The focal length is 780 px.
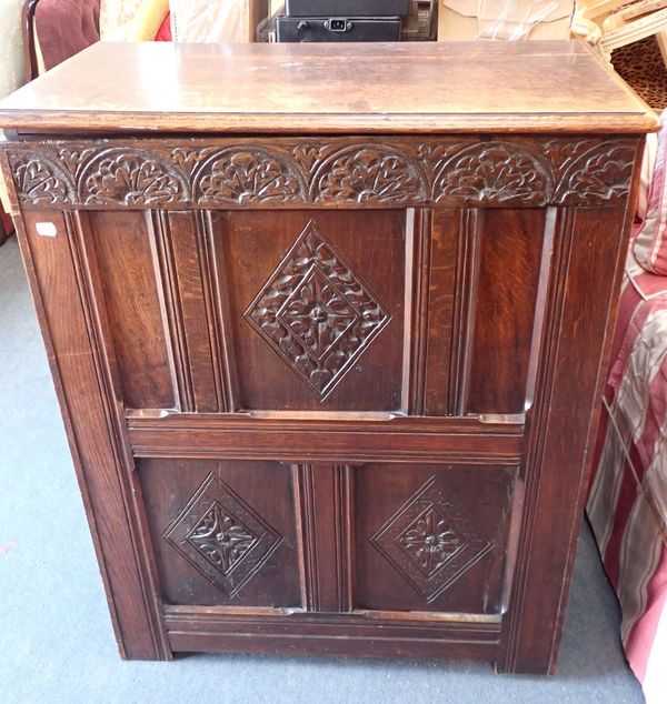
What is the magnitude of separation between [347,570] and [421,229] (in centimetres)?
59

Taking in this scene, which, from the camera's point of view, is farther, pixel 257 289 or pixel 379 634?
pixel 379 634

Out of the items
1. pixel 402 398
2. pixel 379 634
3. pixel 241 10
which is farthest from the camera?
pixel 241 10

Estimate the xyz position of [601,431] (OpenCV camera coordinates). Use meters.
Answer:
(0.54, 0.16, 1.57)

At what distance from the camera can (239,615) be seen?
51.2 inches

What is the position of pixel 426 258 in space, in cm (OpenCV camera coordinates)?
(12, -12, 98)

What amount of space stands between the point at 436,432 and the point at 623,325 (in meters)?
0.57

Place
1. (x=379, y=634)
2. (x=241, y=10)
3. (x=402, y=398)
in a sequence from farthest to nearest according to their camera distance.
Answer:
(x=241, y=10), (x=379, y=634), (x=402, y=398)

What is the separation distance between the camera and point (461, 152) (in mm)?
897

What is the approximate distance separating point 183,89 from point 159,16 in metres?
1.72

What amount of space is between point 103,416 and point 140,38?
1.76 metres

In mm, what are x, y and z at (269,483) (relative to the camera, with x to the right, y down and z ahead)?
(-98, 202, 1187)

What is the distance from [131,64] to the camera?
3.71 ft

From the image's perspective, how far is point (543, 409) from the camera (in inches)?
42.2

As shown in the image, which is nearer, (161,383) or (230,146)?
(230,146)

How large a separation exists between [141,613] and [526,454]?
0.69 meters

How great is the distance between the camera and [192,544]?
1.25 m

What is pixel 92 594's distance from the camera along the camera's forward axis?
4.95ft

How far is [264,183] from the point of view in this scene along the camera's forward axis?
3.05ft

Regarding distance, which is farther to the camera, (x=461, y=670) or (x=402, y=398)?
(x=461, y=670)

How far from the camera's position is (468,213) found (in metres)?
0.94

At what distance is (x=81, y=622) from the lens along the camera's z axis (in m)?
1.45

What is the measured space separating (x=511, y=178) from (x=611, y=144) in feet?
0.38
